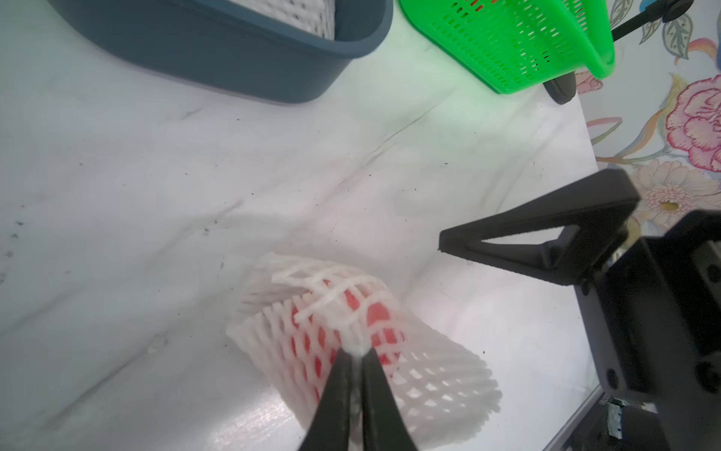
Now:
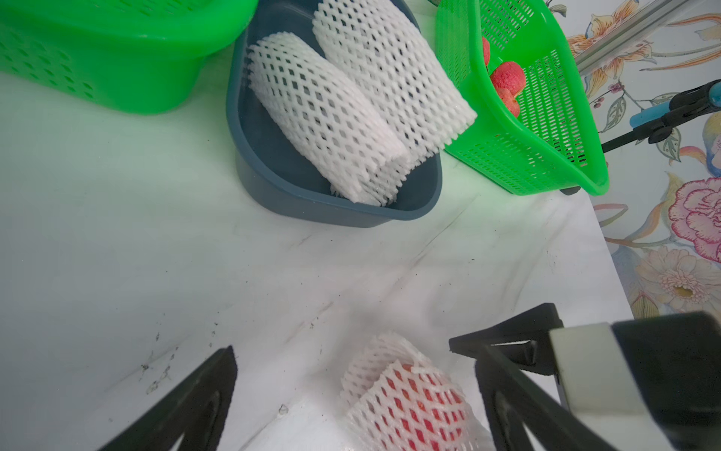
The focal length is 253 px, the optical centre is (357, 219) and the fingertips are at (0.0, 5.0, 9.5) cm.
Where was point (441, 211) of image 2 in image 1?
[406, 102]
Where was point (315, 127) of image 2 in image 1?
out of view
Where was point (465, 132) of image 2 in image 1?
out of view
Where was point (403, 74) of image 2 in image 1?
out of view
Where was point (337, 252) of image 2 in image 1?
[247, 134]
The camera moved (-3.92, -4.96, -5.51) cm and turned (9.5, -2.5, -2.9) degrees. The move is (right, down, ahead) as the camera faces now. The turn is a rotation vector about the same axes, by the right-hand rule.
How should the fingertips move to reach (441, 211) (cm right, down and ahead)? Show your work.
Same point in image 1: (406, 102)
Lens distortion: small, but non-square pixels can throw off triangulation
Depth: about 29.5 cm
Right of the camera = (x - centre x) * depth / focal length = (441 - 357) * 29.5 / 253 = 9.8 cm
Down from the camera = (y - centre y) * depth / focal length = (211 - 219) * 29.5 / 253 = -0.9 cm
From the fingertips = (right, down, depth) - fingertips = (9.8, -0.9, 29.5) - (0.0, 5.0, 9.5) = (9.8, -5.9, 20.0) cm
Between the fingers? no
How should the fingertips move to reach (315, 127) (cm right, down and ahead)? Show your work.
Same point in image 1: out of view, so can't triangulate
Depth: about 15.9 cm
Right of the camera: about -2.7 cm
Down from the camera: about -5.4 cm
From the fingertips = (right, down, depth) - fingertips = (-2.7, -5.4, 15.9) - (0.0, 5.0, 9.5) = (-2.7, -10.4, 6.4) cm
Between the fingers? no
